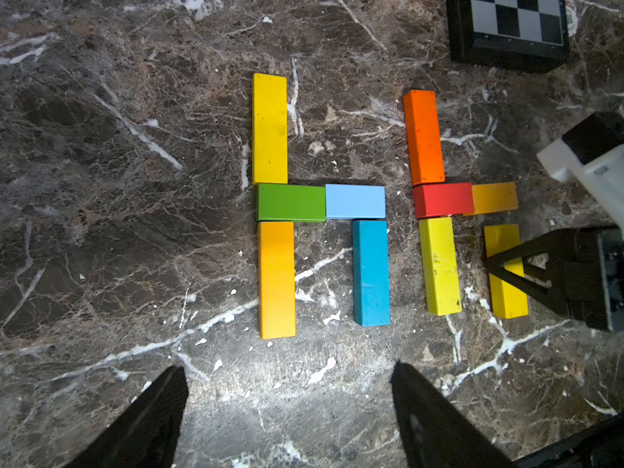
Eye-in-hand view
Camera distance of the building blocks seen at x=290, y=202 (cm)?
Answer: 22.5 centimeters
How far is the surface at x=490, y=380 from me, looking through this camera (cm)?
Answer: 30.5 centimeters
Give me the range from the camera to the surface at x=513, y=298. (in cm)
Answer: 30.3 centimeters
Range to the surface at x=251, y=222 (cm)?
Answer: 22.8 centimeters
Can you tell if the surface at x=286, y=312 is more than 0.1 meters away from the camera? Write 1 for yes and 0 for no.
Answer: 1
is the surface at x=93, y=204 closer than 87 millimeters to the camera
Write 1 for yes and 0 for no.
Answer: 0
